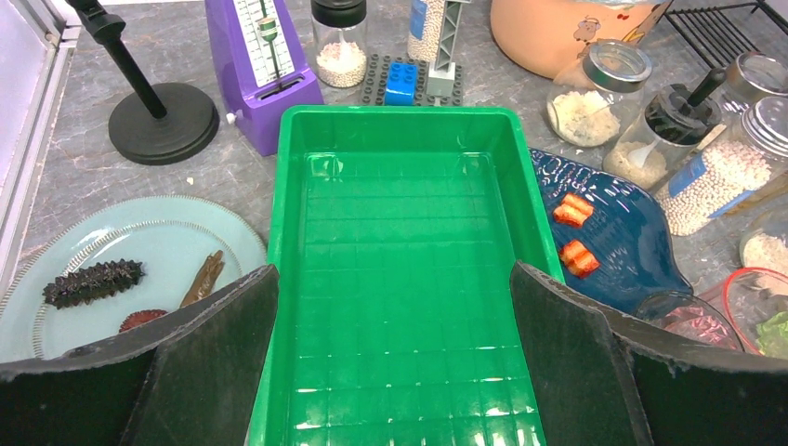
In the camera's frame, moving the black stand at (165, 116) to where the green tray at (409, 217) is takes 0.271m to the right, 0.113m down and 0.022m back.
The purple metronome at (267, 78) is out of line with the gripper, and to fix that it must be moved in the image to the right.
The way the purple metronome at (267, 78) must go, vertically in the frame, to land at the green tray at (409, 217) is down.
